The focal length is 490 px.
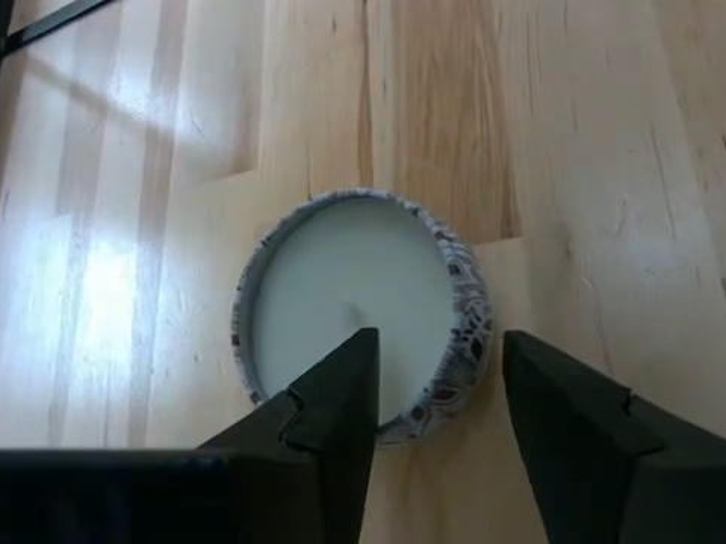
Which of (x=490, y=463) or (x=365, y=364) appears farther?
(x=490, y=463)

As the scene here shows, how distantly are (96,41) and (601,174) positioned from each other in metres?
0.257

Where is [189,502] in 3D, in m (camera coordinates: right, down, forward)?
(-0.013, 0.017, 0.036)

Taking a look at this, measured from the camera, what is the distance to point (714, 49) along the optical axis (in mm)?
118

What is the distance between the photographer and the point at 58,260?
225 mm

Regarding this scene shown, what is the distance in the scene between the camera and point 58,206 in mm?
236

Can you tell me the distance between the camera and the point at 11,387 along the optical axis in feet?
0.713

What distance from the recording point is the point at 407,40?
16.6 centimetres

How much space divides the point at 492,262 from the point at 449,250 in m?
0.035

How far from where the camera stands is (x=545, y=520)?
0.083 meters

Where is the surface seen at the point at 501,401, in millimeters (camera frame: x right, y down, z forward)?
(35, 33, 121)

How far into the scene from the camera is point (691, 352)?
104 mm

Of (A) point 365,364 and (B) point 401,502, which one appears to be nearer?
(A) point 365,364

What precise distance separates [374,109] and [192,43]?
4.24 inches

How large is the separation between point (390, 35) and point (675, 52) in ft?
0.294

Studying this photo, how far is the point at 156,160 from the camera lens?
8.33 inches

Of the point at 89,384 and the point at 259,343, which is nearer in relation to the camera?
the point at 259,343
